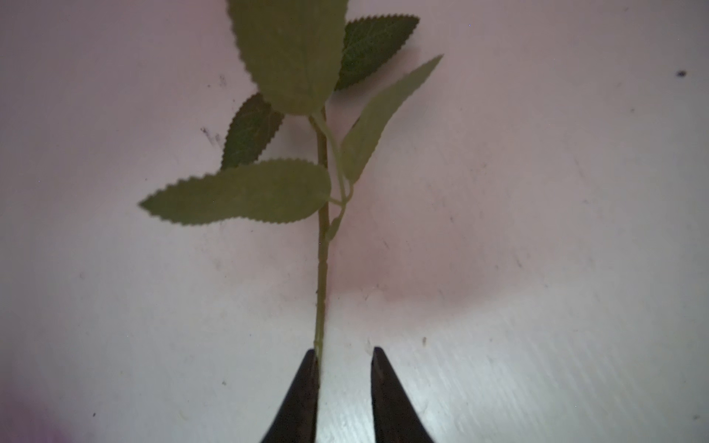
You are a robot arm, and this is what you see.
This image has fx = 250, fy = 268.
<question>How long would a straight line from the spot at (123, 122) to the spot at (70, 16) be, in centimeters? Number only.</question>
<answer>7</answer>
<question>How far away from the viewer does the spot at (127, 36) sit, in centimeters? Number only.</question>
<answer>14</answer>
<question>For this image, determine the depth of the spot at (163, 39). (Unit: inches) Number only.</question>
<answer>5</answer>
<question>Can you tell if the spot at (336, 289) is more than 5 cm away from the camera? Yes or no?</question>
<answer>yes</answer>
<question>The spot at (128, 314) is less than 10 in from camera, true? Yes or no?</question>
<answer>yes</answer>
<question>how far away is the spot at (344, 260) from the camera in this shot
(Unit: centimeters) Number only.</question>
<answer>12</answer>
